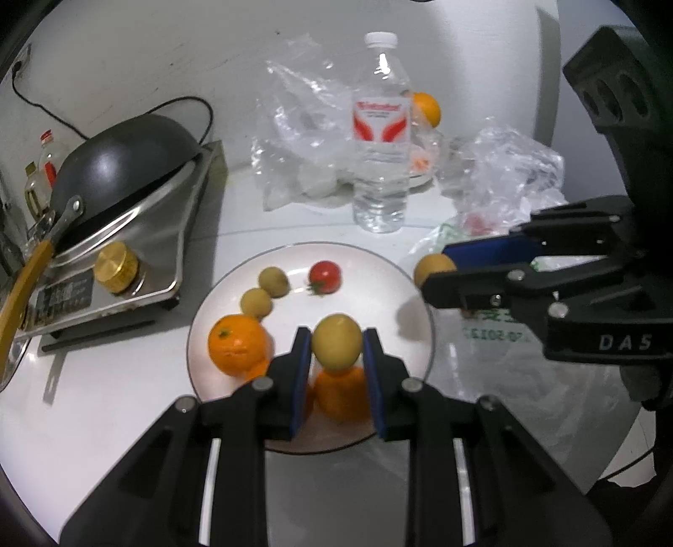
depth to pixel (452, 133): 57.7 cm
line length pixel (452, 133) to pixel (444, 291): 66.6 cm
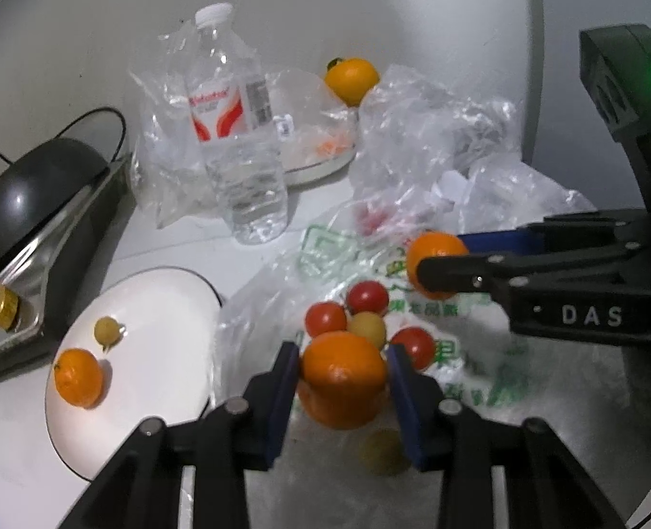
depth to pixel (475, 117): 18.3 cm
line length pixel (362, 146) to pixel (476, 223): 11.0 cm
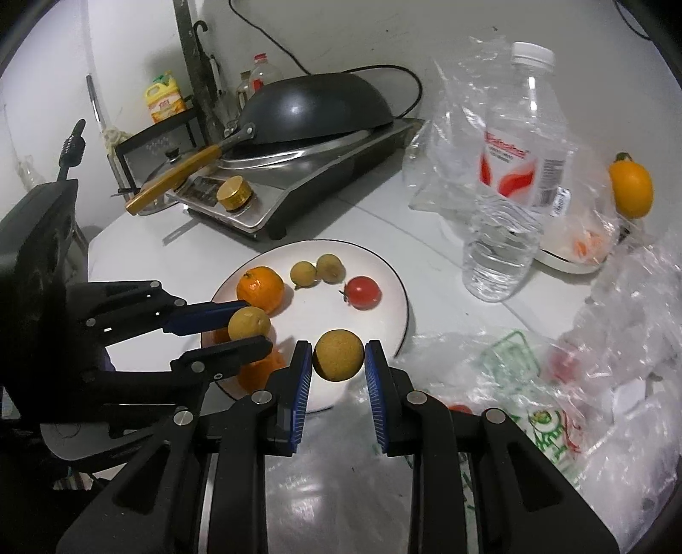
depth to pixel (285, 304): 24.3 cm
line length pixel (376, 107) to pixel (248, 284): 36.2 cm
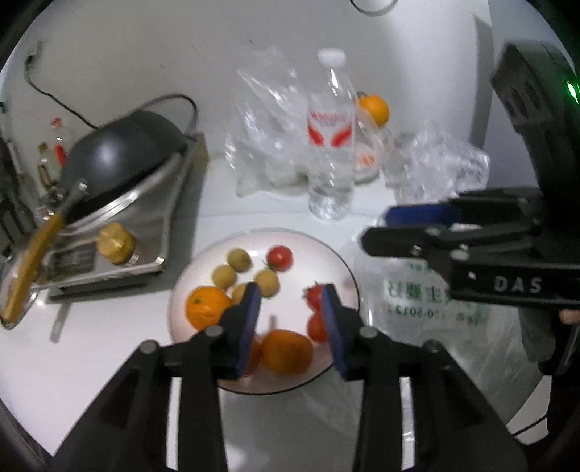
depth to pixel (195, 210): 35.7 cm
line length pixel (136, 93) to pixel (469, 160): 70.7 cm
